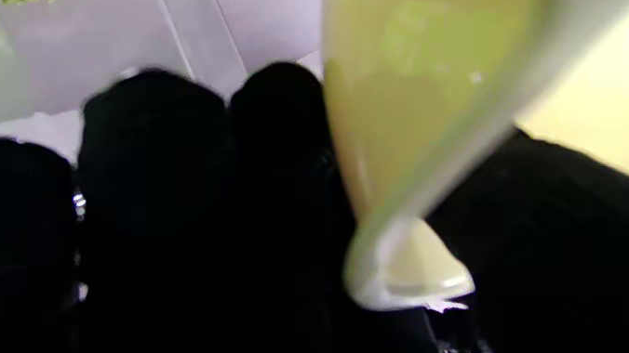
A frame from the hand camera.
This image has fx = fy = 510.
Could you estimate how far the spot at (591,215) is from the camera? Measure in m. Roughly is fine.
About 0.07 m from the camera.
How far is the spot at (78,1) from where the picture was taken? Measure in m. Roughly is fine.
The depth is 0.23 m.
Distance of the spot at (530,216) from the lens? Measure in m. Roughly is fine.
I'd say 0.07 m.
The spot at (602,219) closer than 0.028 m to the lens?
no
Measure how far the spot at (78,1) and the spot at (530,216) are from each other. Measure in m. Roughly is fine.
About 0.23 m.
